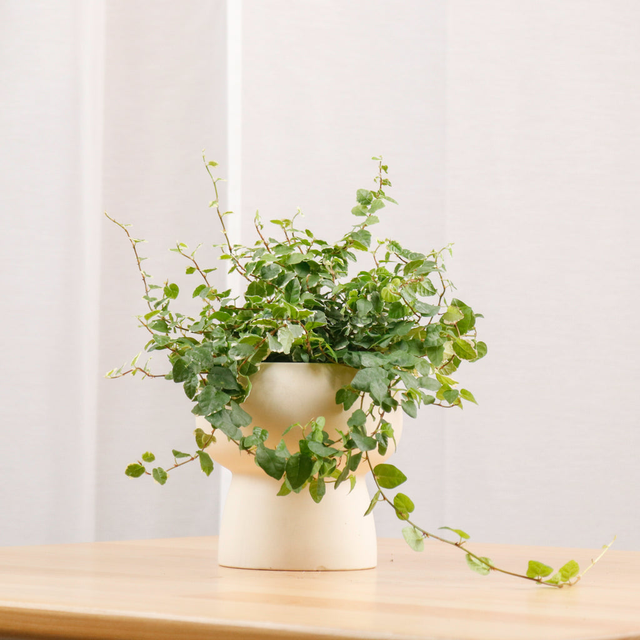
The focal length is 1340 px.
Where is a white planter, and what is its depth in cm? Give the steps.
Location: (294, 514)
Edges: (292, 364), (295, 569)
Size in the image = √((295 − 292)² + (569 − 364)²) = 205 px
Real size ≈ 15.0 cm
Distance from the camera = focal length × real size ÷ size in the image = 1340 × 15.0 ÷ 205 = 98.0 cm
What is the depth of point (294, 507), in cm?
97.6
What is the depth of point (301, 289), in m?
1.004
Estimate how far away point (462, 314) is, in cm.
97.8
